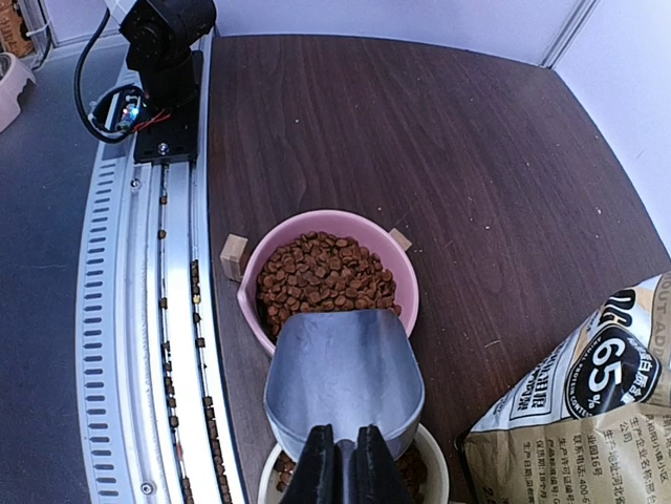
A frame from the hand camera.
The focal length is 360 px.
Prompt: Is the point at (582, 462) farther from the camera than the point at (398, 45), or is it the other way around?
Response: The point at (398, 45)

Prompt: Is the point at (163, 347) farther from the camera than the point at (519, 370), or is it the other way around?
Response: The point at (519, 370)

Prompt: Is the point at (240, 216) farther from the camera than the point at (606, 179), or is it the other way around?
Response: The point at (606, 179)

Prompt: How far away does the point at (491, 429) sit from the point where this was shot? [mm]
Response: 235 mm

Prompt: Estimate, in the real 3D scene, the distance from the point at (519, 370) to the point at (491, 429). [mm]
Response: 92 mm

